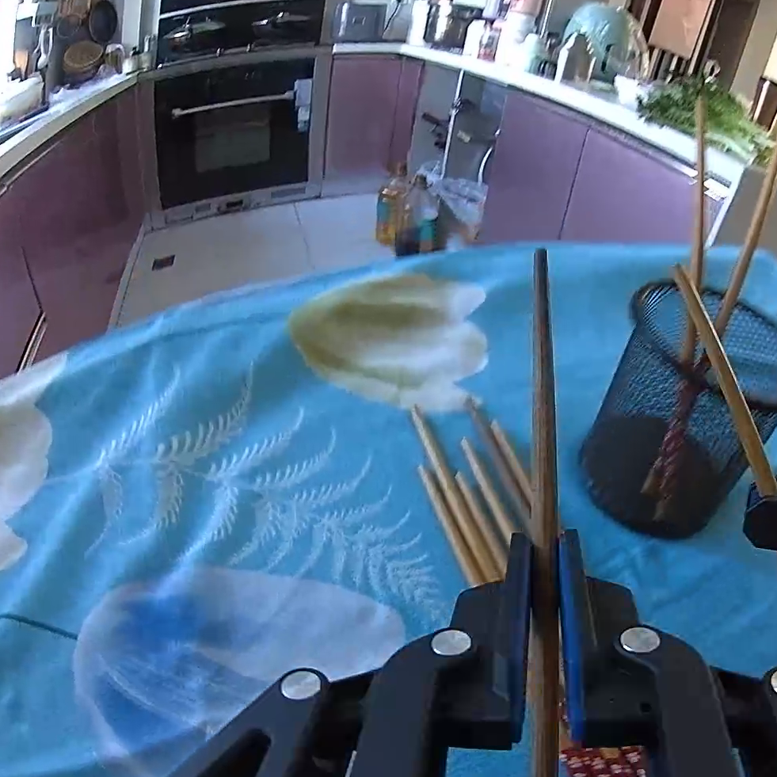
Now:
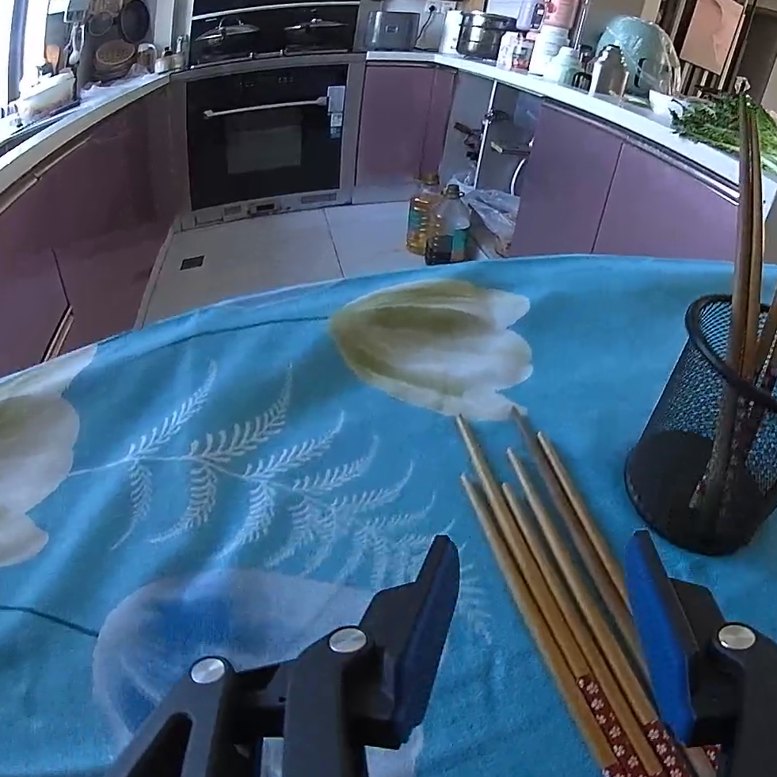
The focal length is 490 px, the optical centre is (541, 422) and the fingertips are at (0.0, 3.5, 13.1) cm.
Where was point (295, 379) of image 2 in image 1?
[255, 379]
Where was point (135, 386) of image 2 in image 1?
[104, 392]
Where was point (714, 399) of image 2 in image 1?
[664, 383]
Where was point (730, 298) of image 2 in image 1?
[677, 283]
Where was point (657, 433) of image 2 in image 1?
[610, 419]
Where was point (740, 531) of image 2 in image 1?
[695, 514]
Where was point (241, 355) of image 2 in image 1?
[204, 357]
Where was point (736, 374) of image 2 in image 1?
[684, 358]
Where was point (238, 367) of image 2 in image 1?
[201, 369]
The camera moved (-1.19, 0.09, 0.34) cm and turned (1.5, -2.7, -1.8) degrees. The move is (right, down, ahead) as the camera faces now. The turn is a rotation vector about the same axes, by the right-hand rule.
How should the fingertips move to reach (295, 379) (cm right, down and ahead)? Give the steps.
In image 1: (255, 379)
Lens distortion: too large to triangulate
Depth ≈ 23.9 cm
Right of the camera ≈ -13.3 cm
Down from the camera ≈ -2.3 cm
Offset = (right, down, depth) − fingertips = (-13.3, -2.3, 23.9) − (0.0, 3.5, 13.1) = (-13.3, -5.8, 10.8) cm
Is that point where the fingertips would close? no
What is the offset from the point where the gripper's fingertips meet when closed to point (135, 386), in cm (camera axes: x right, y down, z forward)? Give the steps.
In image 1: (104, 392)
Lens distortion: too large to triangulate
Depth ≈ 20.1 cm
Right of the camera ≈ -22.5 cm
Down from the camera ≈ -2.0 cm
Offset = (right, down, depth) − fingertips = (-22.5, -2.0, 20.1) − (0.0, 3.5, 13.1) = (-22.5, -5.5, 7.0) cm
Is that point where the fingertips would close? no
